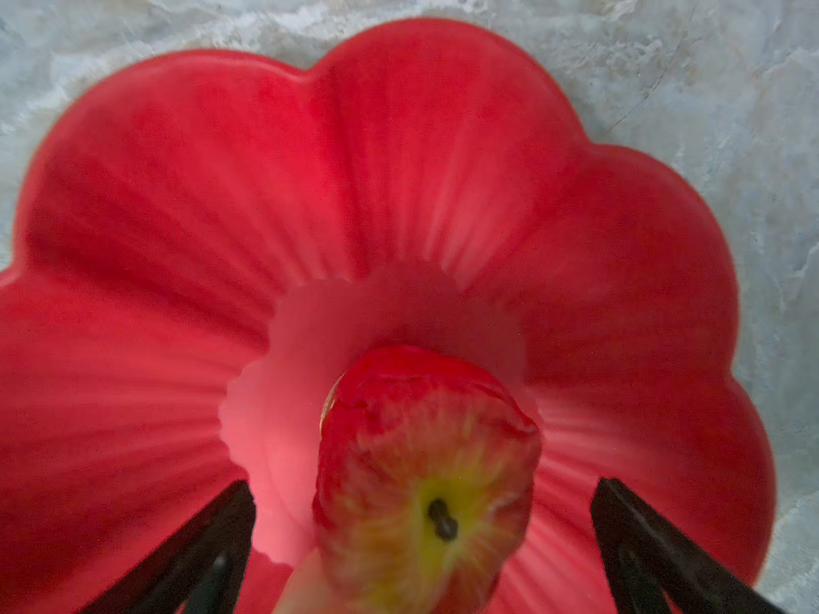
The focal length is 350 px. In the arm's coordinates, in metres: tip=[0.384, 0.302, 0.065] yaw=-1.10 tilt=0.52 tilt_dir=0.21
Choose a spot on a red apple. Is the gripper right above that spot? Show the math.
Red apple: at (396, 394)
Where the gripper would land: (419, 499)
Offset right in the picture ≈ -0.006 m
Offset up in the picture ≈ 0.028 m
Picture right, in the arm's axes = (cos(yaw), sin(yaw)) = (cos(-1.10), sin(-1.10)) = (0.454, -0.891)
Picture up, in the arm's axes = (-sin(yaw), cos(yaw)) = (0.891, 0.454)
Move = offset right * picture right + offset up * picture up = -0.006 * (0.454, -0.891) + 0.028 * (0.891, 0.454) = (0.022, 0.018) m
Goal = tip + move = (0.384, 0.302) + (0.022, 0.018) = (0.406, 0.320) m
Distance to move = sqrt(0.022^2 + 0.018^2) = 0.028 m
Lined up (within 0.02 m)? 0.028 >= 0.02, so no
